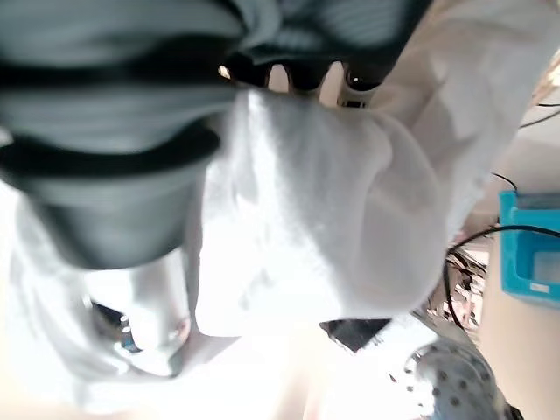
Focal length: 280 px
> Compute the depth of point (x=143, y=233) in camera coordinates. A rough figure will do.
0.08 m
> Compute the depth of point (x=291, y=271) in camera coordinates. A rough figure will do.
0.09 m
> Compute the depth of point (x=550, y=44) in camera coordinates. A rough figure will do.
0.14 m
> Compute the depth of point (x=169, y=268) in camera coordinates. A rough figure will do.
0.09 m
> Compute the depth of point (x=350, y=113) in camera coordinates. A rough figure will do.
0.09 m
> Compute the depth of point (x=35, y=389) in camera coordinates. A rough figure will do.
0.09 m
